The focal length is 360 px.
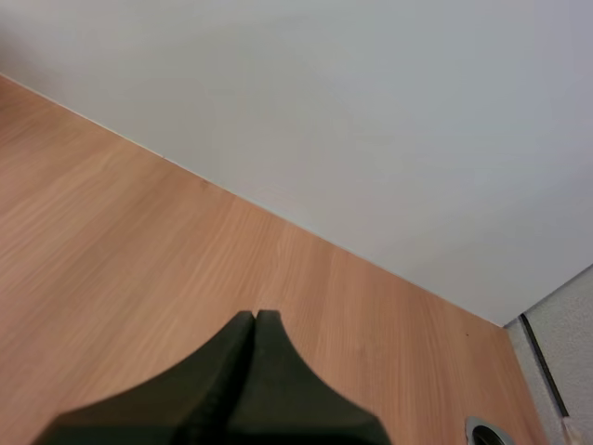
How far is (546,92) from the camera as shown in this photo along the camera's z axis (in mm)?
388

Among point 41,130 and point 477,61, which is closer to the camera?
point 477,61

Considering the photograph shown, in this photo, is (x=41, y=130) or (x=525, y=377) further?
(x=525, y=377)

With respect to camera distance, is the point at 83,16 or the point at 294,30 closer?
the point at 294,30

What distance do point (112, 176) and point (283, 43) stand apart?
0.269 meters

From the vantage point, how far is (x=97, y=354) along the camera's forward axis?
0.303 m

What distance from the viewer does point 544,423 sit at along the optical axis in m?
0.471

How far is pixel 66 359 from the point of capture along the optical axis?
0.954ft

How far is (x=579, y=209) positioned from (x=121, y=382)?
1.826 feet

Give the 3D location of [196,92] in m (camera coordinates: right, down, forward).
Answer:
(-0.128, -0.166, 0.461)

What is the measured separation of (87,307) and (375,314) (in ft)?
1.124

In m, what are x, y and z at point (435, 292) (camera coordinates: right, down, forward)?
(0.224, 0.113, 0.578)

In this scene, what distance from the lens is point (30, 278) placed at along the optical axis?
0.324 m

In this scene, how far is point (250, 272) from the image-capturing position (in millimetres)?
444

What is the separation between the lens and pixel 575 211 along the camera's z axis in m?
0.460

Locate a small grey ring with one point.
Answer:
(487,432)

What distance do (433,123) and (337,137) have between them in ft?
0.379

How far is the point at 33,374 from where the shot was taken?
0.274 m
